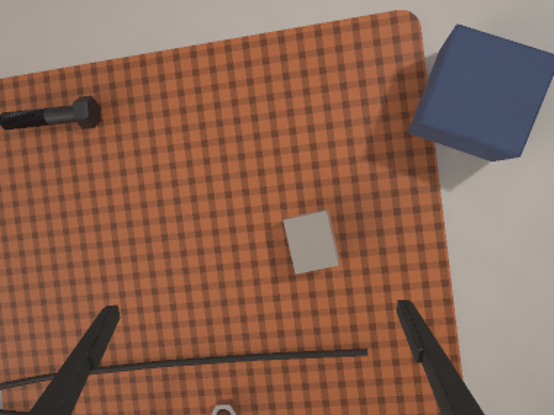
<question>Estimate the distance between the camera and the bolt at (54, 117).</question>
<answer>about 0.317 metres</answer>
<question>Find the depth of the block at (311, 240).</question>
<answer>about 0.284 metres</answer>
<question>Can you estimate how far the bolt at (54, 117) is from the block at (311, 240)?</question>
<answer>about 0.187 metres</answer>
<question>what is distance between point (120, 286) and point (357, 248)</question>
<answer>about 0.163 metres</answer>
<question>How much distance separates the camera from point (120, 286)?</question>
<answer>about 0.331 metres</answer>
